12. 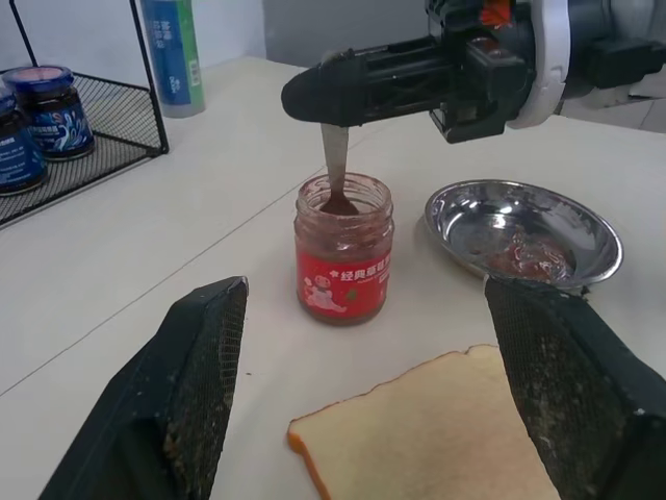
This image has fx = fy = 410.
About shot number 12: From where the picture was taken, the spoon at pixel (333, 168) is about 22.3 cm away.
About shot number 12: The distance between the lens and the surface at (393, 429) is 18.8 cm.
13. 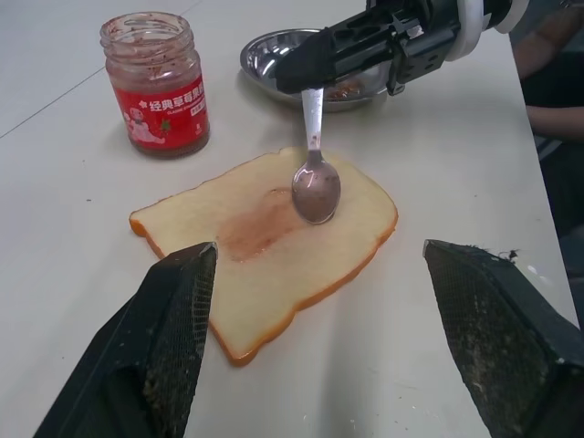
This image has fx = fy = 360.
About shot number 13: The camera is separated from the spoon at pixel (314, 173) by 20.3 cm.
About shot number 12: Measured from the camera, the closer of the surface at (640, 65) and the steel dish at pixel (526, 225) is the surface at (640, 65).
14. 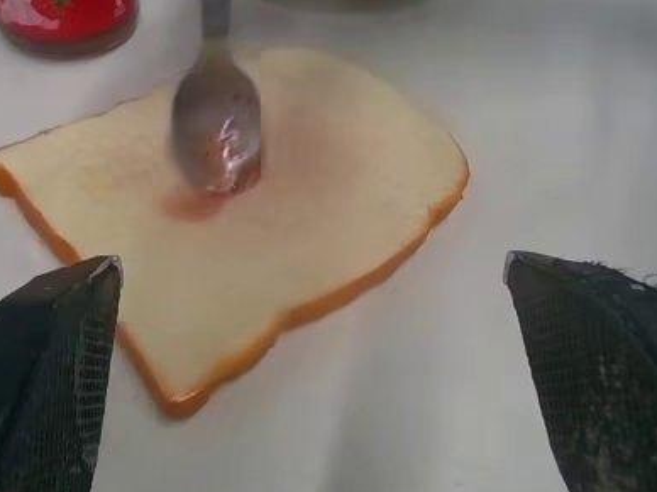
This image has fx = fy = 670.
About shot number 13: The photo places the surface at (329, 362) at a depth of 16.4 cm.
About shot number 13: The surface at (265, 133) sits 28.1 cm from the camera.
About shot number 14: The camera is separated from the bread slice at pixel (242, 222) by 19.8 cm.
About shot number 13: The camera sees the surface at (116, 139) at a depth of 26.7 cm.
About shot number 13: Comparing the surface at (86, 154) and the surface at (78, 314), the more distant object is the surface at (86, 154).
